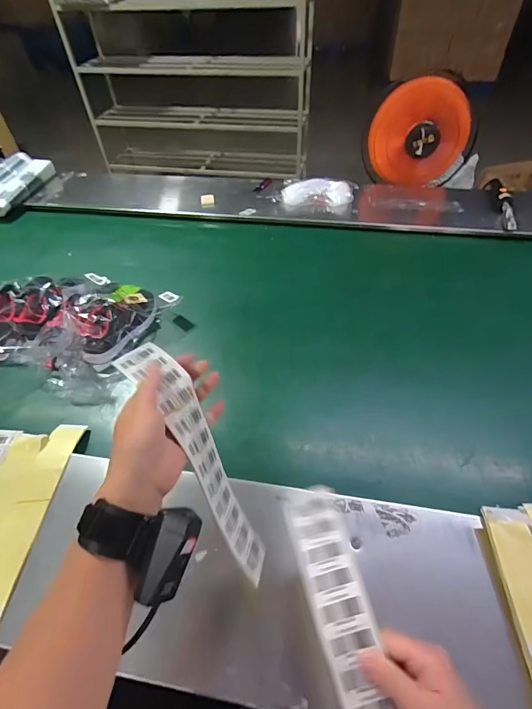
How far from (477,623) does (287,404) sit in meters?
0.391

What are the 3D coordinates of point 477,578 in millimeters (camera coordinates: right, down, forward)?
(271, 288, 469)

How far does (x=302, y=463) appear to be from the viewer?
1.952 ft

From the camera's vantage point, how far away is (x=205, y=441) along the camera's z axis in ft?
1.303

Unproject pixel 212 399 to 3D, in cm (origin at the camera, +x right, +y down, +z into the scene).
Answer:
(-9.7, 8.0, 65.6)

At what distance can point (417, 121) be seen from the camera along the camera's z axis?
3.443 ft

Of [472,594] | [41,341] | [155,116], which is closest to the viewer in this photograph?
[472,594]

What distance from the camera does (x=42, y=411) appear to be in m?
0.673

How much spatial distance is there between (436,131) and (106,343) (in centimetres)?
104.9

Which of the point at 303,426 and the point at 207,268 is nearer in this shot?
the point at 303,426

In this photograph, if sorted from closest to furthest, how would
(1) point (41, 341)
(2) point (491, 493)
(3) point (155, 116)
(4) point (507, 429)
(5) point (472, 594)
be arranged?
(5) point (472, 594) → (2) point (491, 493) → (1) point (41, 341) → (4) point (507, 429) → (3) point (155, 116)

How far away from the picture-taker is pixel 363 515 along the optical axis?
516 millimetres

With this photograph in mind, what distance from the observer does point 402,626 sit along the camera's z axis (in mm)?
444

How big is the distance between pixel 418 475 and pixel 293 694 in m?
0.330

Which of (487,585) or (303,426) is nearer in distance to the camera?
(487,585)

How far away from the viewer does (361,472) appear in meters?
0.582

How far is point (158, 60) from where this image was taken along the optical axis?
1822mm

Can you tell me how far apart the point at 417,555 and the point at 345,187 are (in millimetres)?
985

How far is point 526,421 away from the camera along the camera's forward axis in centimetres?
82.4

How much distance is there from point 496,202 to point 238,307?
796 millimetres

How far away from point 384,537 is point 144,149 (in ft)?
7.939

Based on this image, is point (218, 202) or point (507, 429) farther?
point (218, 202)

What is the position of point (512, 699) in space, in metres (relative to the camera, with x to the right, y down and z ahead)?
(0.267, 0.374, 0.397)
